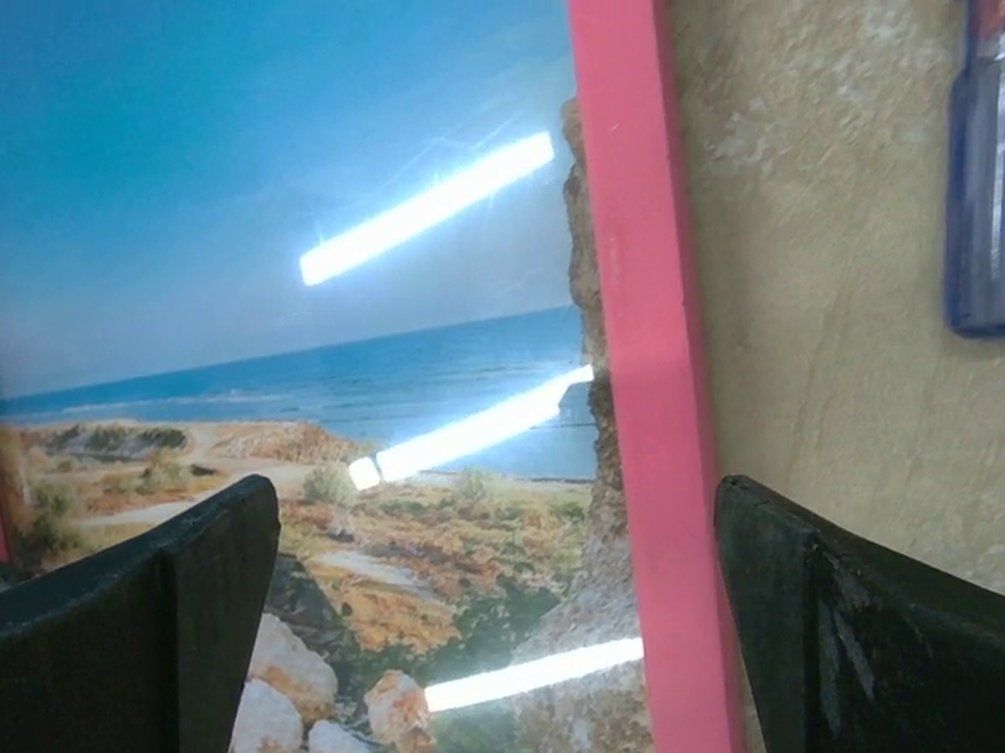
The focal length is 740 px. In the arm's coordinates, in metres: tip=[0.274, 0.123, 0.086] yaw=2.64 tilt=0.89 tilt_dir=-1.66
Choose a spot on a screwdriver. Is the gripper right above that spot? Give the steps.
Screwdriver: at (1004, 82)
Spot straight below the gripper: (605, 444)
Offset right in the picture ≈ 0.090 m
Offset up in the picture ≈ 0.085 m
Picture right, in the arm's axes = (cos(yaw), sin(yaw)) = (cos(2.64), sin(2.64)) = (-0.877, 0.481)
Picture up, in the arm's axes = (-sin(yaw), cos(yaw)) = (-0.481, -0.877)
Move = offset right * picture right + offset up * picture up = 0.090 * (-0.877, 0.481) + 0.085 * (-0.481, -0.877) = (-0.120, -0.031) m
Goal = tip + move = (0.274, 0.123) + (-0.120, -0.031) = (0.154, 0.092) m
Length of the move = sqrt((-0.120)^2 + (-0.031)^2) = 0.124 m
Lined up (within 0.02 m)? 0.124 >= 0.02, so no
